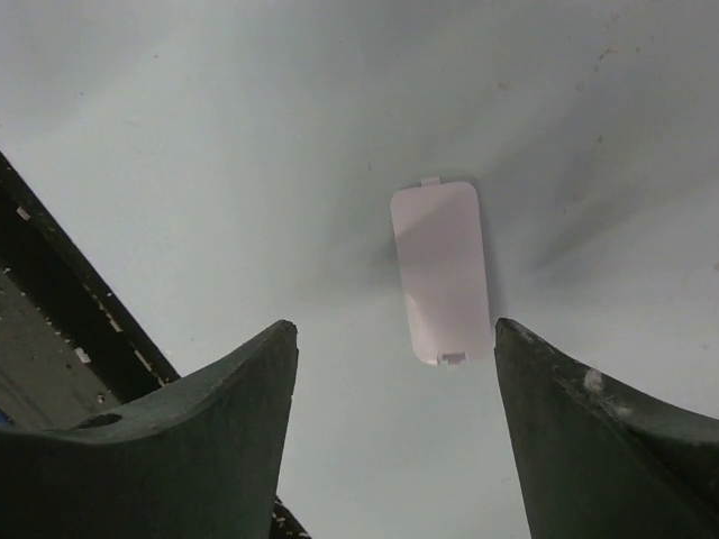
Question: distance from camera to the spot at (664, 75), in centimetres? Roughly is fine. Format: JSON
Answer: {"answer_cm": 13}

Question: The spot at (293, 430) — depth, in centimetres? Roughly is fine. Format: JSON
Answer: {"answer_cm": 20}

Question: Kindly provide the distance between the spot at (517, 357) and the spot at (380, 217). (in centimetres) Roughly is fine. Format: JSON
Answer: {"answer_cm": 6}

Question: For this image, determine the depth of the spot at (153, 252). (in centimetres) Roughly is fine. Format: JSON
Answer: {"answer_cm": 18}

Question: Less than 30 cm between the lens and the spot at (251, 151)? Format: JSON
Answer: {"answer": true}

Question: Guess how far the spot at (517, 357) is from the lens. (in centimetres) Roughly is fine. Format: JSON
Answer: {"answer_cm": 12}

Question: Estimate depth: the spot at (380, 217). (in centimetres) Roughly is fine. Format: JSON
Answer: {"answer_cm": 16}

Question: the camera and the spot at (570, 62) more than 23 cm apart? Format: JSON
Answer: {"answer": false}

